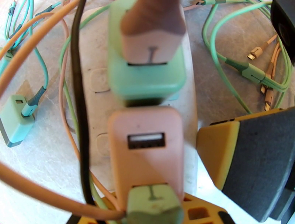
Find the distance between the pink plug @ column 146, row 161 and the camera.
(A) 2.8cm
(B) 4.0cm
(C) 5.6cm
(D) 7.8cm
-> C
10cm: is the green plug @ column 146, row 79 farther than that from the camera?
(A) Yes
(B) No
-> B
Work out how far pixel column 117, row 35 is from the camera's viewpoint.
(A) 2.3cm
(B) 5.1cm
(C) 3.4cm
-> B
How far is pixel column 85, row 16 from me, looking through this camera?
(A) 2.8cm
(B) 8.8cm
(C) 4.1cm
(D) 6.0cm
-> B
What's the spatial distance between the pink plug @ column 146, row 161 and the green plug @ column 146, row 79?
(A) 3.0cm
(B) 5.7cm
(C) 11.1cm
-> A
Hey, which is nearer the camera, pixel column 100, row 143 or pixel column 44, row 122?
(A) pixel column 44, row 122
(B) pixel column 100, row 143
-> B
